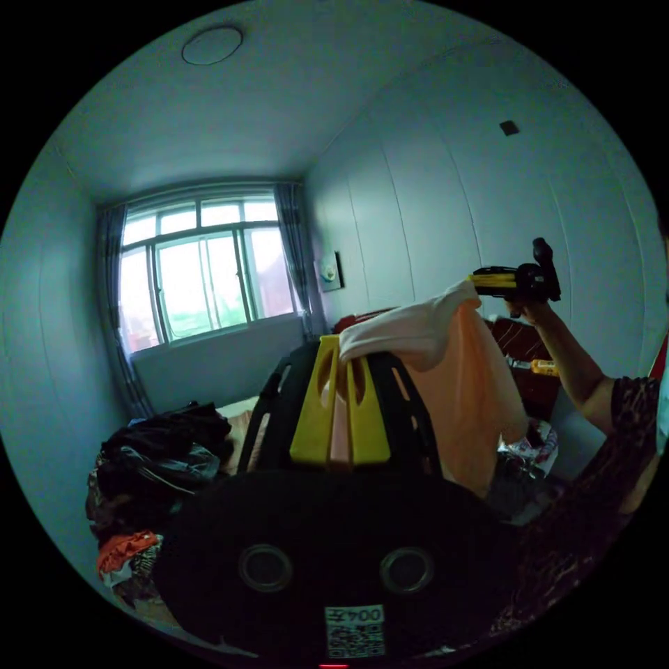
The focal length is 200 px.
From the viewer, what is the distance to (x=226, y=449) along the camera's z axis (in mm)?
1856

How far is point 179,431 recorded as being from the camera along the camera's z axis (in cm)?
158.9

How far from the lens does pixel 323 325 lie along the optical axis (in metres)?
4.737

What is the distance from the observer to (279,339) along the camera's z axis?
4076mm

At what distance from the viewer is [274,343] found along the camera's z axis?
400.5 cm

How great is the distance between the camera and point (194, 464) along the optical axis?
56.86 inches

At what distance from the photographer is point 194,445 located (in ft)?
5.392

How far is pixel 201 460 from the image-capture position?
1517 millimetres

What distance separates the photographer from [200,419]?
1819 millimetres
